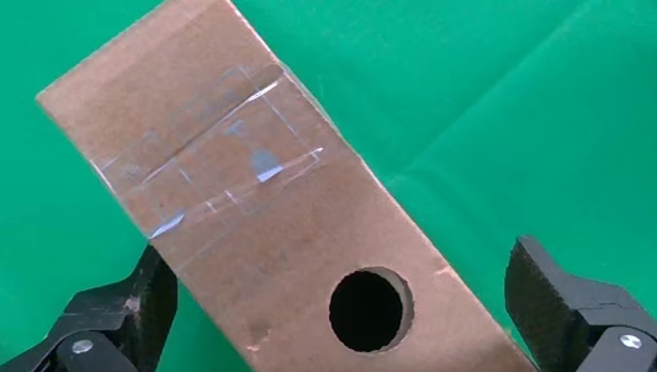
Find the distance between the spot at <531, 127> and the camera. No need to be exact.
Maybe 398 mm.

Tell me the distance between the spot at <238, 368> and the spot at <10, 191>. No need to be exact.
It comes to 194 mm.

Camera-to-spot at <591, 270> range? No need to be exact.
387 mm.

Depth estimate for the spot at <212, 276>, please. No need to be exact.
The spot at <212, 276> sits about 131 mm away.

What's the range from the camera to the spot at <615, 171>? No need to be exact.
The depth is 401 mm.

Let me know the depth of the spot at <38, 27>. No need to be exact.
The spot at <38, 27> sits about 369 mm away.

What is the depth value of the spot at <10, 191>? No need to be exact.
The spot at <10, 191> sits about 350 mm away.

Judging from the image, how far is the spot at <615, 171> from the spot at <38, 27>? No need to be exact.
The distance is about 422 mm.

